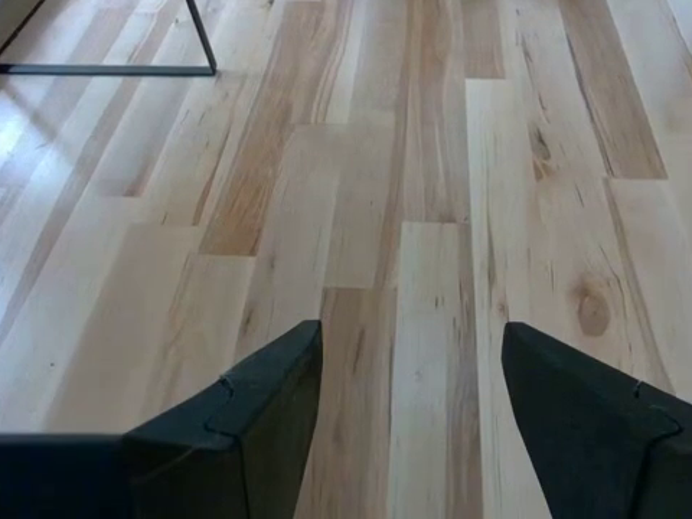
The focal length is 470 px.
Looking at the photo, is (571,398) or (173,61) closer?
(571,398)

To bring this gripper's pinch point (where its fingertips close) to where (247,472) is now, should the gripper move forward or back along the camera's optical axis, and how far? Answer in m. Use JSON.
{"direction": "back", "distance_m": 0.050}

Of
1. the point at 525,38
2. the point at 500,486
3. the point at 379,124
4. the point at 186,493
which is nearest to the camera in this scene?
the point at 186,493

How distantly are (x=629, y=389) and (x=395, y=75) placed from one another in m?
0.347

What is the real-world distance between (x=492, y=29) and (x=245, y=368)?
411 millimetres

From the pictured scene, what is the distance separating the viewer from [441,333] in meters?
0.252

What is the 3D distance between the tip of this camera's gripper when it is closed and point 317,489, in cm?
14.3

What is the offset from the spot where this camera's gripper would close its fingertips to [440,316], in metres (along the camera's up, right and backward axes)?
(-0.012, 0.035, -0.149)

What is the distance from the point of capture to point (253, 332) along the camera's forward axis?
0.864ft

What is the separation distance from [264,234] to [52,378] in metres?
0.139

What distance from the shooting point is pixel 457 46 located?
0.387 meters

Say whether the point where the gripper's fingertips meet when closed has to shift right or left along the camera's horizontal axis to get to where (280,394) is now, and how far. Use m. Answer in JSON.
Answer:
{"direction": "left", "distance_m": 0.028}

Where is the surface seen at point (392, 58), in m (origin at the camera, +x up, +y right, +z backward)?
(0.166, 0.039, -0.385)

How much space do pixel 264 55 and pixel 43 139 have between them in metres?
0.182

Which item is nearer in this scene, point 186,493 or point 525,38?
point 186,493

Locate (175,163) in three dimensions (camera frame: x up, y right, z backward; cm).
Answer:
(6.8, -12.0, -34.1)

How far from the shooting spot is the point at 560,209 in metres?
0.289

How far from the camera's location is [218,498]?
5.0cm

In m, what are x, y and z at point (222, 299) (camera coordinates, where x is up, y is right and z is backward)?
(-0.023, -0.071, -0.277)

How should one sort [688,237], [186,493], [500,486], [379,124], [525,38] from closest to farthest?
[186,493]
[500,486]
[688,237]
[379,124]
[525,38]

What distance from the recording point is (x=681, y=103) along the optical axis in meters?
0.330

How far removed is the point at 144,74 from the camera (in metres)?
0.401

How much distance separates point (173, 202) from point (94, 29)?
24.2cm

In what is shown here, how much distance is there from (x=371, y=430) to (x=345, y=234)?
0.393 ft

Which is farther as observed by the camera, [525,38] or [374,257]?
[525,38]

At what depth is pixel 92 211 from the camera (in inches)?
12.73

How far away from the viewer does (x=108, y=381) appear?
25.6 centimetres
